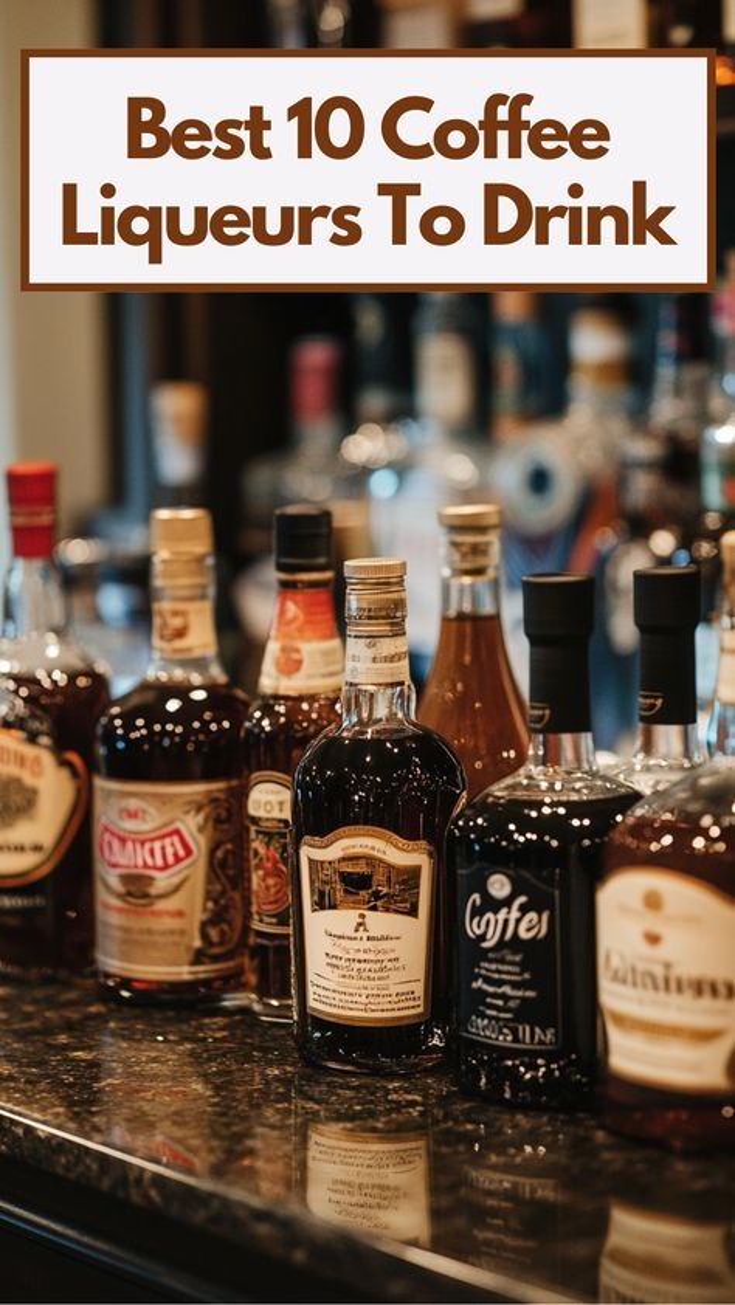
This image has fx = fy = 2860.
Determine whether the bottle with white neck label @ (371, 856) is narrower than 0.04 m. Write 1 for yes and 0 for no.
0

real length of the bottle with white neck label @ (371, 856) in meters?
0.27

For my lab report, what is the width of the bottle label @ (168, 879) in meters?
0.09

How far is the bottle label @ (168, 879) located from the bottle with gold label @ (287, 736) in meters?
0.12

